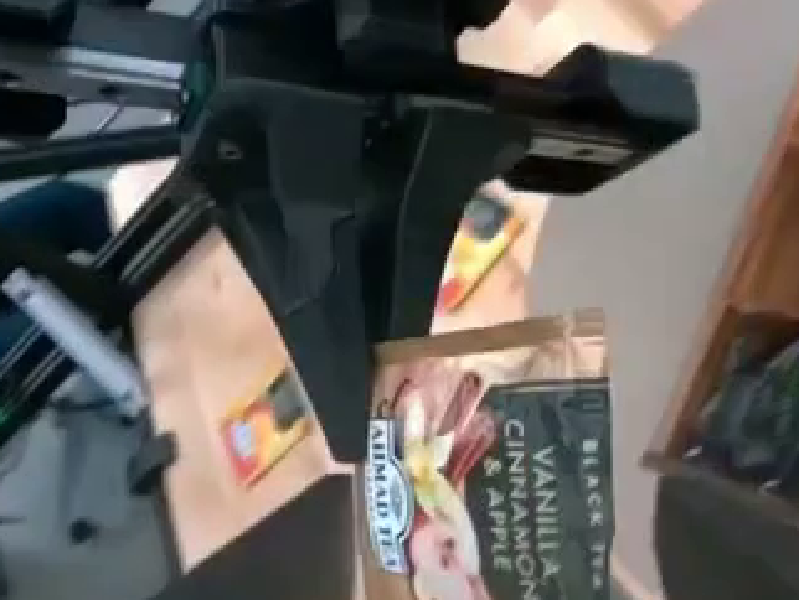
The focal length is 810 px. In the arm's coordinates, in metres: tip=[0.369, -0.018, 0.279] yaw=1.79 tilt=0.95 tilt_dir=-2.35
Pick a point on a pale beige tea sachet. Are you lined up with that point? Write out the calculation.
Pale beige tea sachet: pixel (482, 516)
Where the gripper would land if lowered straight down: (585, 533)
Gap right in the picture ≈ -0.022 m
Gap up in the picture ≈ 0.007 m
Picture right, in the arm's axes = (cos(yaw), sin(yaw)) = (cos(1.79), sin(1.79)) = (-0.217, 0.976)
Picture up, in the arm's axes = (-sin(yaw), cos(yaw)) = (-0.976, -0.217)
Move = gap right * picture right + gap up * picture up = -0.022 * (-0.217, 0.976) + 0.007 * (-0.976, -0.217) = (-0.002, -0.023) m
Goal = tip + move = (0.369, -0.018) + (-0.002, -0.023) = (0.367, -0.041) m
Distance to move = sqrt((-0.002)^2 + (-0.023)^2) = 0.023 m
Lined up (within 0.02 m)? 0.023 >= 0.02, so no
